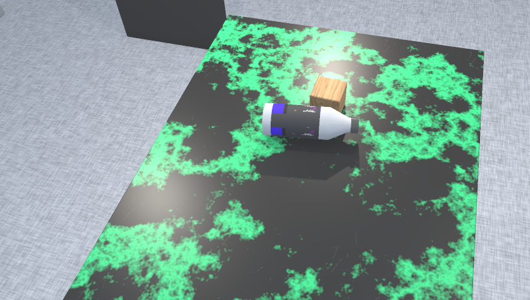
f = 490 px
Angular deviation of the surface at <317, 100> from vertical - 1 deg
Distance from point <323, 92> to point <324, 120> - 6.7 centimetres
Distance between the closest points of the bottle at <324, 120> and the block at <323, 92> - 0.4 centimetres
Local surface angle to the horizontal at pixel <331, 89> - 0 deg
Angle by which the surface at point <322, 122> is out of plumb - 48 deg
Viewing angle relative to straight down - 40 deg
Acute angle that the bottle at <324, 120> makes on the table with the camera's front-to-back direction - 78 deg
